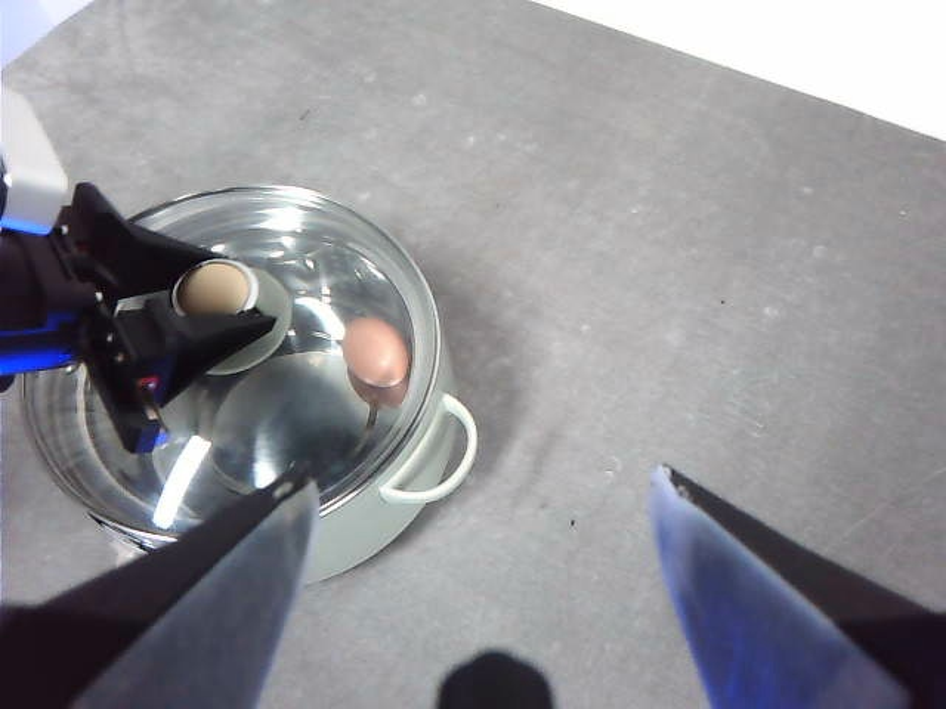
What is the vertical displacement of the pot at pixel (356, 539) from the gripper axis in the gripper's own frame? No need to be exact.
down by 185 mm
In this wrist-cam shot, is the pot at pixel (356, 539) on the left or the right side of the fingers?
left
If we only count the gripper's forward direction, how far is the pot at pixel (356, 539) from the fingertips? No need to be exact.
around 228 mm
